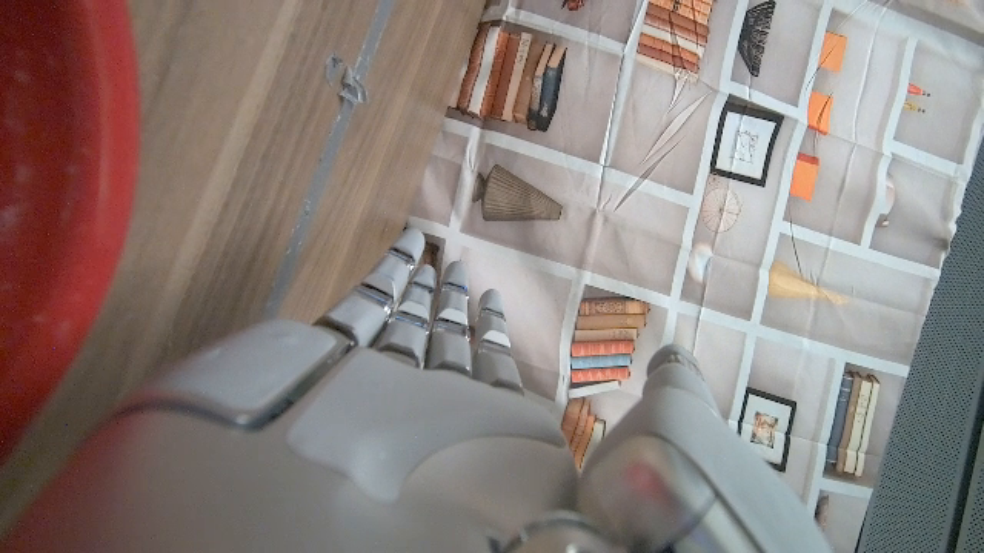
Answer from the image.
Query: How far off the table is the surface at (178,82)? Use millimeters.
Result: 0
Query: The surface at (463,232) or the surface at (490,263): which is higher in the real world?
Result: surface at (490,263)
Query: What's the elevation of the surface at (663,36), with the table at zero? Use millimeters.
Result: 267
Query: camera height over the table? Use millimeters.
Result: 123
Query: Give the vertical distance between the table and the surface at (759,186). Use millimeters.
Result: 491
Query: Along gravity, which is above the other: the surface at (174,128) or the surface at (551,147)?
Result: surface at (551,147)
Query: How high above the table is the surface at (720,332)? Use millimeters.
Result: 510
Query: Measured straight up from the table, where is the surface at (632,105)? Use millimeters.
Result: 257
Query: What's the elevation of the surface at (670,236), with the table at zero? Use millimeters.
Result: 381
